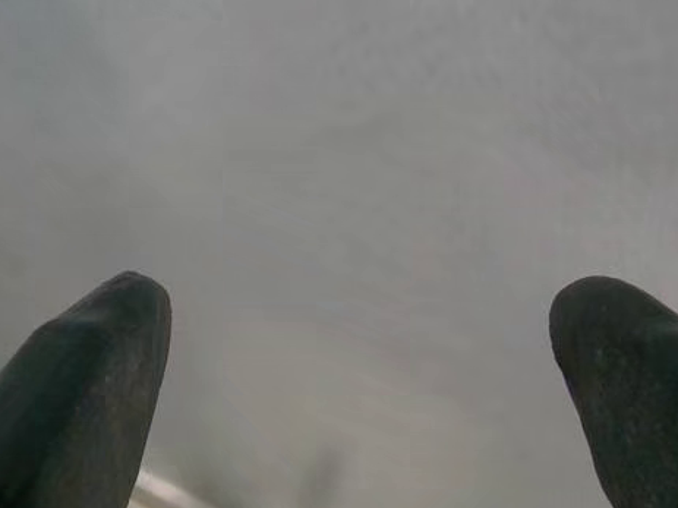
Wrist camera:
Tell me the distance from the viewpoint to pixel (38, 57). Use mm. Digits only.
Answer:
244
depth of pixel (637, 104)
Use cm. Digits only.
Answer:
15.3
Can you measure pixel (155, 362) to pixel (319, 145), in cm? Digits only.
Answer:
13.0
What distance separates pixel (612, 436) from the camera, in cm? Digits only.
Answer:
8.4
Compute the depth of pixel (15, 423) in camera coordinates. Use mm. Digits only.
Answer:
58
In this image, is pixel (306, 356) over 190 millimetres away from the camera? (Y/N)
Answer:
Y
